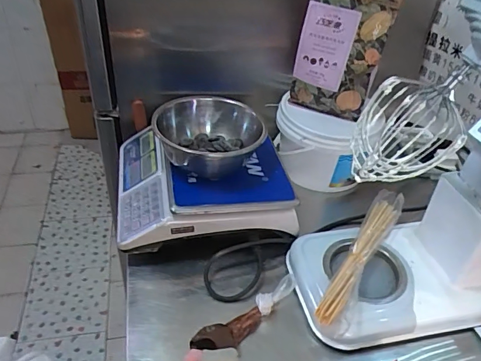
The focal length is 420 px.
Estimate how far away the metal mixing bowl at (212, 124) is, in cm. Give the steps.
Edges: (153, 131), (267, 131)
Physical size ≈ 21.6 cm
Size in pixels = 267 - 153 = 114 px
Depth = focal length · physical size / size in pixels = 420 · 21.6 / 114 = 79.6 cm
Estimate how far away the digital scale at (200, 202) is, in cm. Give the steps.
Edges: (117, 205), (293, 188)
Physical size ≈ 35.6 cm
Size in pixels = √((293 - 117)² + (205 - 188)²) = 177 px
Depth = focal length · physical size / size in pixels = 420 · 35.6 / 177 = 84.5 cm
